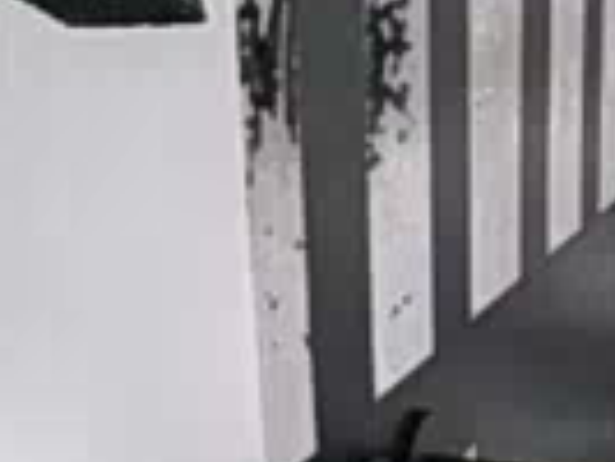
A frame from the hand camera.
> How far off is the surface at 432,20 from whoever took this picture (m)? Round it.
2.8
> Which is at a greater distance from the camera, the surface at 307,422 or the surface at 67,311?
surface at 307,422
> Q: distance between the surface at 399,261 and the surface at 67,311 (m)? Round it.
2.3
